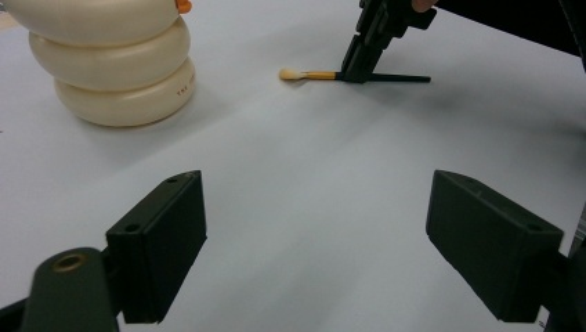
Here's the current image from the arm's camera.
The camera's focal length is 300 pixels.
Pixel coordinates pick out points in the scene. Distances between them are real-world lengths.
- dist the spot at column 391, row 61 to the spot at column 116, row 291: 0.353m
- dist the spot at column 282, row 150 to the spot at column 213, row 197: 0.066m
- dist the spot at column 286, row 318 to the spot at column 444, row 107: 0.250m
